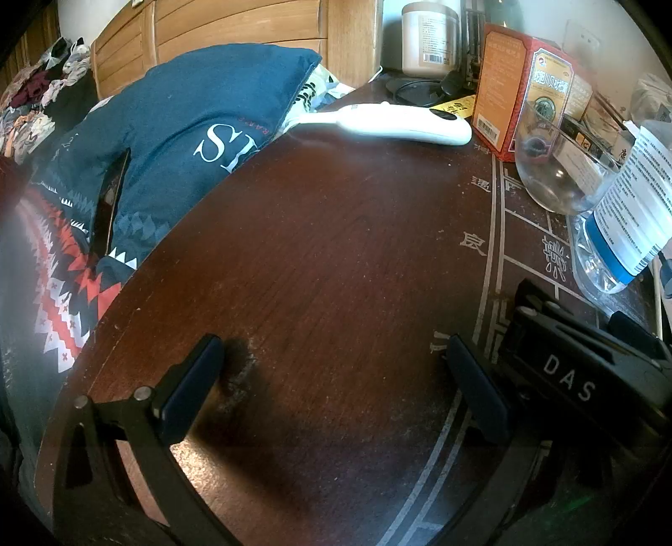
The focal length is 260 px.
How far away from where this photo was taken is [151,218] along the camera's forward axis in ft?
0.669

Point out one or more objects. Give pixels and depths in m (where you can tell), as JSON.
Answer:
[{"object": "wooden headboard", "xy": [235, 25]}, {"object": "dark wooden table", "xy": [328, 251], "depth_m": 0.151}, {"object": "jar", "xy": [428, 38]}]

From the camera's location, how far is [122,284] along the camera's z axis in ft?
0.619

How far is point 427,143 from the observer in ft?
0.745

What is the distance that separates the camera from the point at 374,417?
3.94 inches

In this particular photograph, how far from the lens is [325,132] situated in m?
0.236

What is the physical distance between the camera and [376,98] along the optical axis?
308 mm

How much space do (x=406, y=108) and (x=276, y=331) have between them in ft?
0.730

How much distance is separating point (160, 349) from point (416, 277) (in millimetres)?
149

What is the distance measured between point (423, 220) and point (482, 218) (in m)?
0.051

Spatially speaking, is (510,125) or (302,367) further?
(510,125)

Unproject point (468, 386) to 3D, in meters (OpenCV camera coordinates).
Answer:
(0.054, 0.047, 0.086)

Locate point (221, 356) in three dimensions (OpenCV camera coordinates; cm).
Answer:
(-5.2, 4.1, 10.8)

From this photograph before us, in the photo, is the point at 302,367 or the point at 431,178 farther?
the point at 431,178

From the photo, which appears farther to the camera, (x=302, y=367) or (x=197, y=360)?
(x=302, y=367)

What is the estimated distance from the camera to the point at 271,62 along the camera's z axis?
0.224 m

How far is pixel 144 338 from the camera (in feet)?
0.385

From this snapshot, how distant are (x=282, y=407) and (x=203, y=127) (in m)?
0.254
